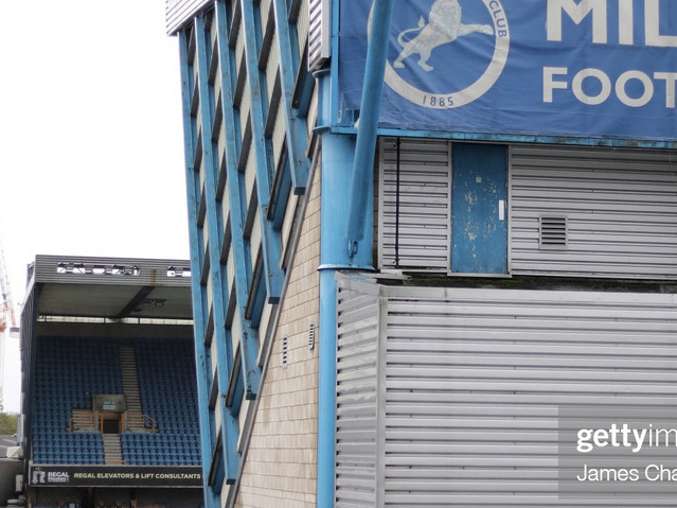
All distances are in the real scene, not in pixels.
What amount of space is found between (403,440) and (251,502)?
8.83 metres

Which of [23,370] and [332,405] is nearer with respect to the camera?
[332,405]

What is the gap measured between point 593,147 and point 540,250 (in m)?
1.61

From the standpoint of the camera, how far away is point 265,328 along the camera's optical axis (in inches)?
925

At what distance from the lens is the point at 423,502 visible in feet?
51.5

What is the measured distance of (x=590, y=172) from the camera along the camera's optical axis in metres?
19.6

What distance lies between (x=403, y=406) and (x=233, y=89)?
1051 centimetres

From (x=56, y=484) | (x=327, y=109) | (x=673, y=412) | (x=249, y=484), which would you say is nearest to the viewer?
(x=673, y=412)

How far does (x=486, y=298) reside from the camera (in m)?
16.2

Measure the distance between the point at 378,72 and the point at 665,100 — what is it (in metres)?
4.14

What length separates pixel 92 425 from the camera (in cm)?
6996

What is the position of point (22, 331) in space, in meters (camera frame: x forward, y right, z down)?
(72.65, -15.78, 3.91)

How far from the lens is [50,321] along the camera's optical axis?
72.0m

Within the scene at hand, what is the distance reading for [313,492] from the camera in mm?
19426

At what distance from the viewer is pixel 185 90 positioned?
29312mm

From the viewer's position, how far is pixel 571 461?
623 inches

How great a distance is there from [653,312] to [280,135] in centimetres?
807

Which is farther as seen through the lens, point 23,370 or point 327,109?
point 23,370

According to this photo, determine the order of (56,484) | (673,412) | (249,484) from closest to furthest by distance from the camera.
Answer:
1. (673,412)
2. (249,484)
3. (56,484)

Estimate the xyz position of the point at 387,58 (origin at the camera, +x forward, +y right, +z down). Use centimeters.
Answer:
(1857, 64, -255)

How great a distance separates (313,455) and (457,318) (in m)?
4.38

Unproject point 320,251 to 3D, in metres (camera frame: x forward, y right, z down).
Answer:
(19.30, -0.24, -0.03)

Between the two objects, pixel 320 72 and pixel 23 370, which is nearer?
pixel 320 72
